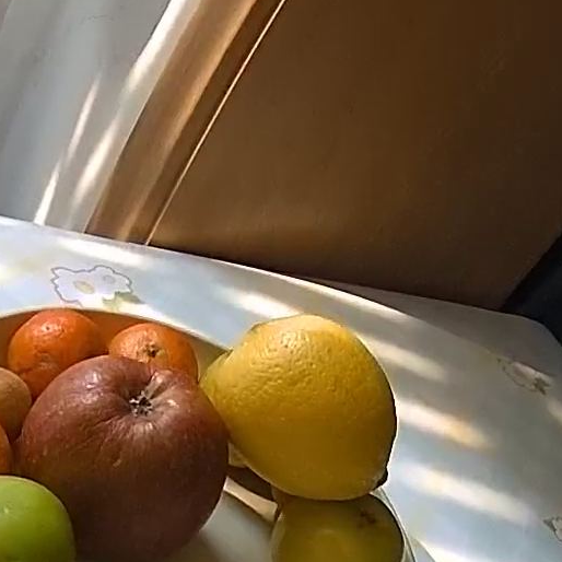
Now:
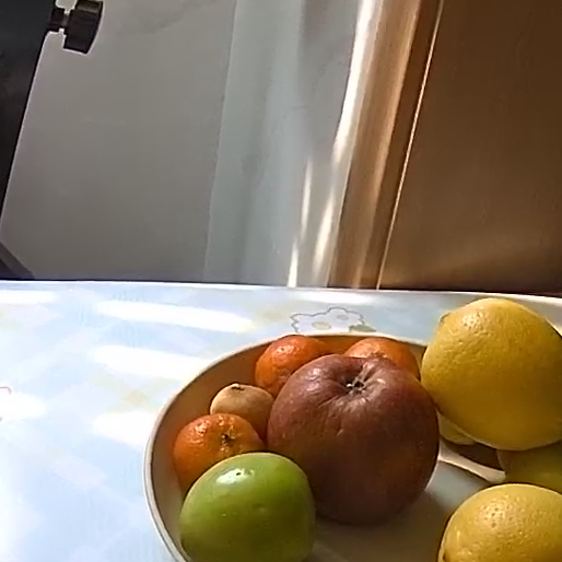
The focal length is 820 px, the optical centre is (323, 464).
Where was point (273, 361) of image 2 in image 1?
[34, 340]
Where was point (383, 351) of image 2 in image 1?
[160, 344]
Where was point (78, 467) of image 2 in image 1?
out of view
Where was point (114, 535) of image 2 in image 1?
out of view
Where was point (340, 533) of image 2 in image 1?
out of view
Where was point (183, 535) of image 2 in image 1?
out of view
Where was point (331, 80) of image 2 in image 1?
out of view
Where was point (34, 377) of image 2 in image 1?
out of view
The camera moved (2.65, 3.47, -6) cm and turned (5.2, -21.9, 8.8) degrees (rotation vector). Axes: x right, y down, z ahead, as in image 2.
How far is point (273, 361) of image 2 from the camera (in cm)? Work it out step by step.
In image 1: (34, 340)
Lens distortion: too large to triangulate
Estimated depth ≈ 35.3 cm
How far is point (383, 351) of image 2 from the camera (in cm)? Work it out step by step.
In image 1: (160, 344)
Lens distortion: small
Without the rotation = (160, 344) rotated by (-5.2, 21.9, -8.8) degrees = (466, 422)
Disparity in x = 466 − 383 = 83 px
Pixels from centre = 466 − 323 = 143 px
Depth = (focal length × move right − pixels from centre × move ahead) / disparity = (820 × 2.65 − 143 × (-6)) / 83 = (2173 − (-858)) / 83 = 3031 / 83 = 36.5 cm
